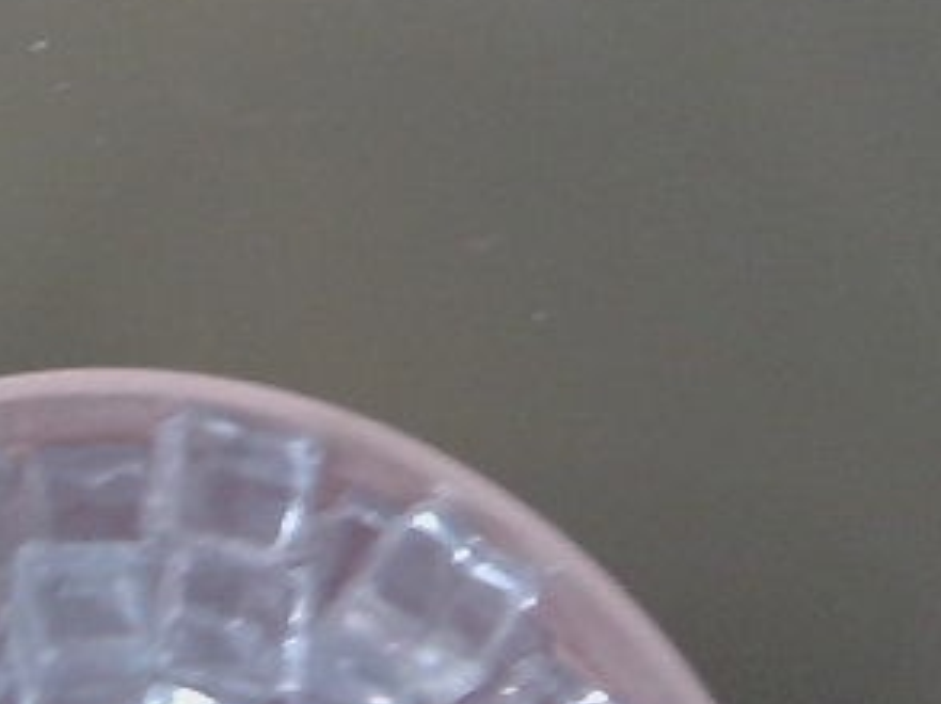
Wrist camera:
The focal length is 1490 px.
Query: Would you mind estimating how wide the ice at (232,484) is? [centimeters] Use a full sentence.
Result: Measured across, the ice at (232,484) comes to 2.5 cm.
Query: Work out how far the ice at (232,484) is from the camera's viewpoint. [centimeters] Use a full sentence.
Result: From the viewpoint of this photo, the ice at (232,484) is 23.5 cm away.
